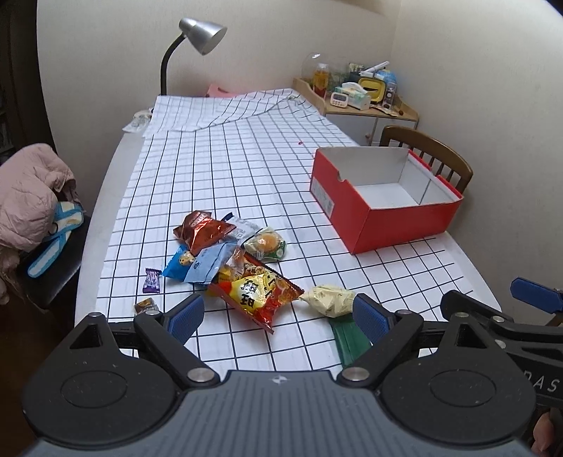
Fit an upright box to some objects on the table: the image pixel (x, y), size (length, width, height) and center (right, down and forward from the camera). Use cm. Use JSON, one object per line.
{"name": "red and yellow snack bag", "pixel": [261, 291], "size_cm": [9.2, 7.8, 6.3], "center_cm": [-3.2, 9.1, 35.3]}
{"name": "pale yellow snack packet", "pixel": [333, 301], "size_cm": [7.1, 4.0, 5.1], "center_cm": [6.4, 10.4, 36.3]}

